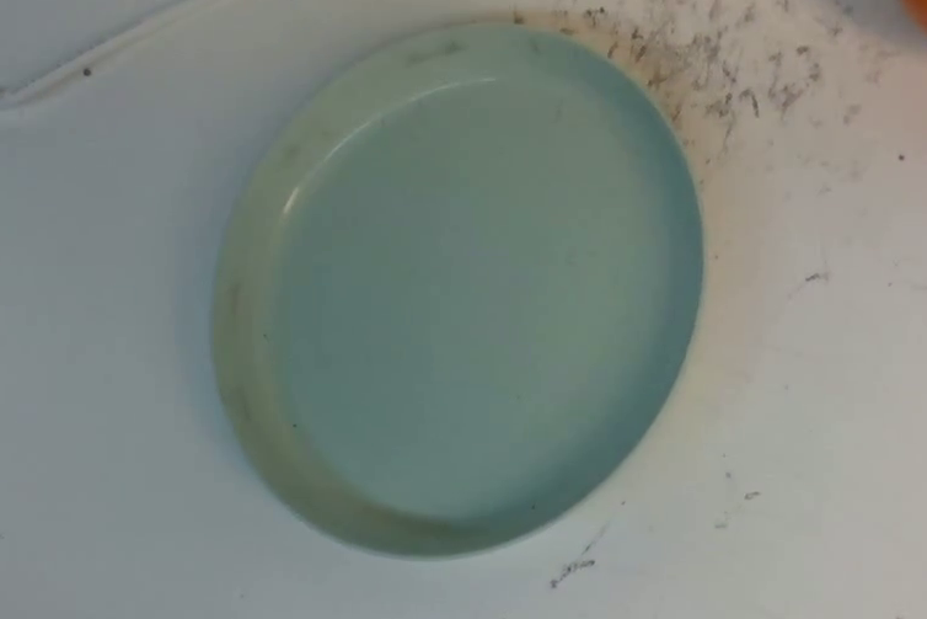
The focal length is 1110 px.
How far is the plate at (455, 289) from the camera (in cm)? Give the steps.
Actual size ≈ 19.0 cm
Opposite edges: (289, 505), (626, 75)
Size in the image = √((626 - 289)² + (505 - 75)²) = 546 px
Depth = focal length × actual size / size in the image = 1110 × 19.0 / 546 = 38.6 cm
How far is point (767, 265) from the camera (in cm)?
36.0
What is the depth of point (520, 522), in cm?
37.0
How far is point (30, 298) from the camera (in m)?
0.486
